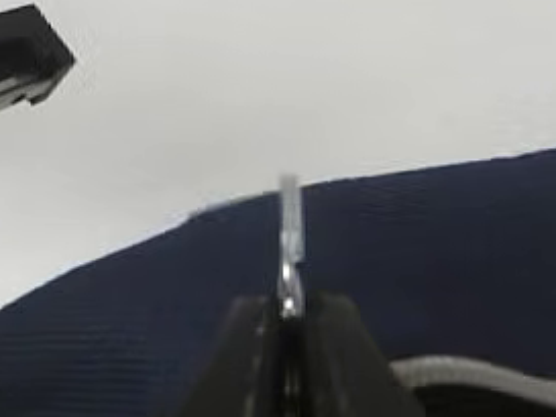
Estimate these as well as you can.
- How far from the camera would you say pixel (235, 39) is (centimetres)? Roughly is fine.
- Its depth is about 57 cm.
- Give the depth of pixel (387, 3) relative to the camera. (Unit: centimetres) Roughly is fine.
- Close to 56 cm.
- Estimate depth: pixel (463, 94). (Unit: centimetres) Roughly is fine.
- 51 cm from the camera.
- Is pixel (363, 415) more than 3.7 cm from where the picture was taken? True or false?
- True.
